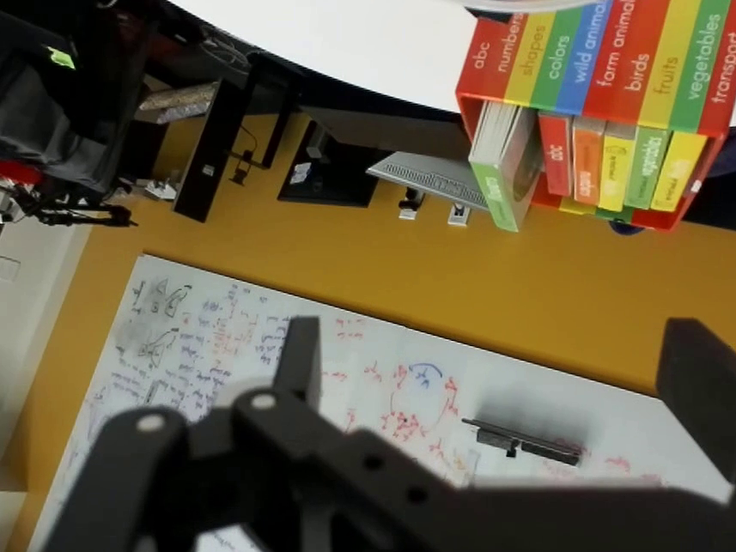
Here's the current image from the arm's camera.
true distance the surface at (9,537) to the surface at (283,118): 2.7 m
true distance the surface at (185,411) to the surface at (63,433): 1.0 m
true distance the surface at (322,138) to the surface at (98,273): 2.0 m
farther of the surface at (185,411) and the surface at (98,273): The surface at (98,273)
which nearer the surface at (322,138) vs the surface at (63,433): The surface at (322,138)
shallower of the surface at (9,537) and the surface at (283,118): The surface at (283,118)
